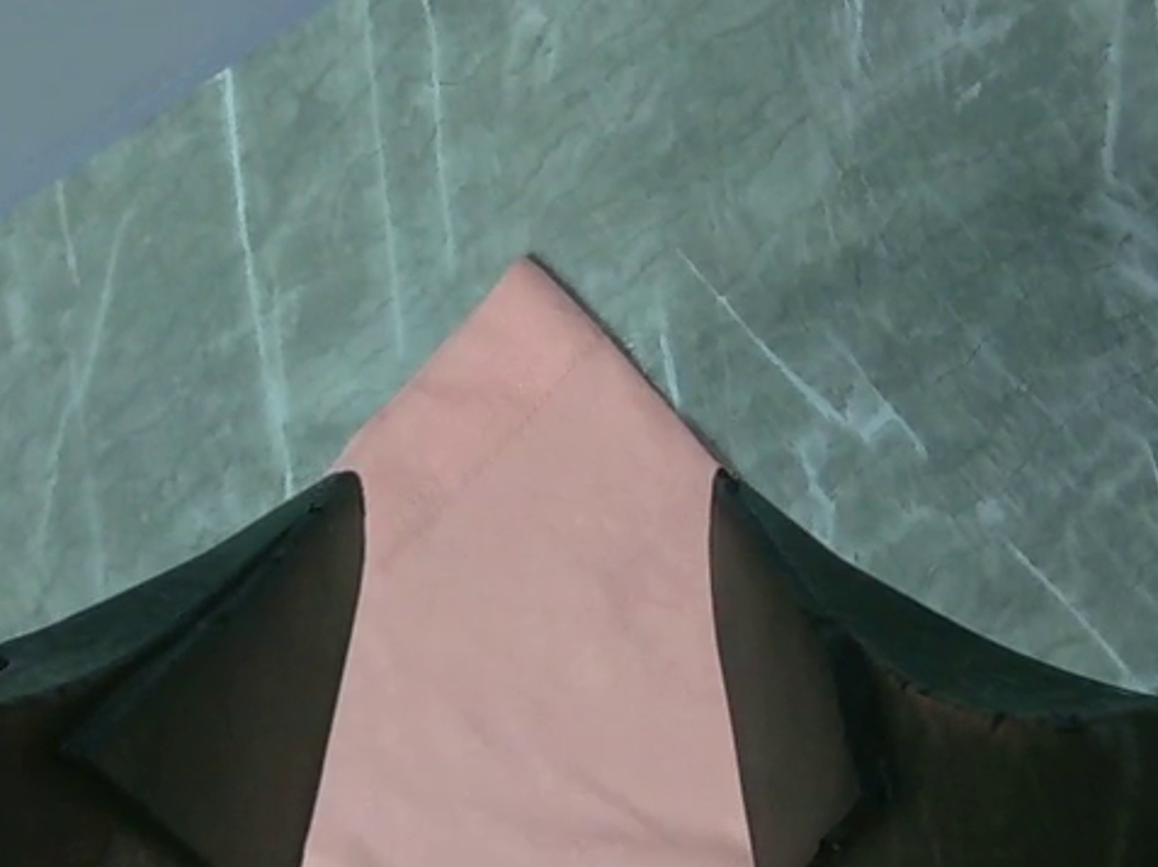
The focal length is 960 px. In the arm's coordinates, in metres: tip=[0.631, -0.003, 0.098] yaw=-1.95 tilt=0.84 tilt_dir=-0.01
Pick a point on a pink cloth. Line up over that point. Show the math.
Pink cloth: pixel (532, 790)
Spot straight below the gripper: (670, 426)
Error right in the picture ~ -0.037 m
Error up in the picture ~ -0.098 m
Picture right, in the arm's axes = (cos(yaw), sin(yaw)) = (cos(-1.95), sin(-1.95)) = (-0.370, -0.929)
Picture up, in the arm's axes = (-sin(yaw), cos(yaw)) = (0.929, -0.370)
Move = error right * picture right + error up * picture up = -0.037 * (-0.370, -0.929) + (-0.098) * (0.929, -0.370) = (-0.077, 0.071) m
Goal = tip + move = (0.631, -0.003) + (-0.077, 0.071) = (0.554, 0.068) m
Length of the move = sqrt((-0.077)**2 + 0.071**2) = 0.105 m
Lined up before moving (within 0.02 m)? 0.105 >= 0.02, so no
